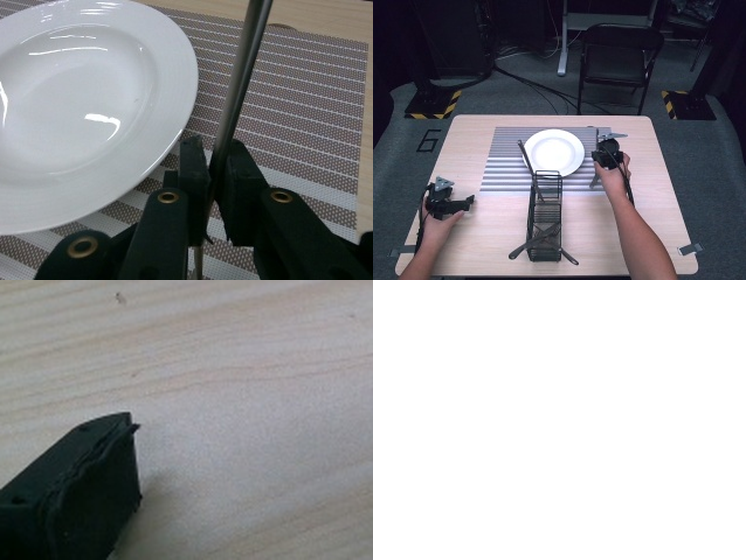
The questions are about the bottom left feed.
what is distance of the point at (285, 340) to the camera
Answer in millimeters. Roughly 120 millimeters
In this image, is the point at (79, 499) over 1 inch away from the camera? Yes
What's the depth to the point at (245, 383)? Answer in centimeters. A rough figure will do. Roughly 12 centimeters
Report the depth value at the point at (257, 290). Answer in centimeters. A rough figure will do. Roughly 13 centimeters
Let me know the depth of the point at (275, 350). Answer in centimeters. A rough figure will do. Roughly 12 centimeters
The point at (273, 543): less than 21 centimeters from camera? Yes
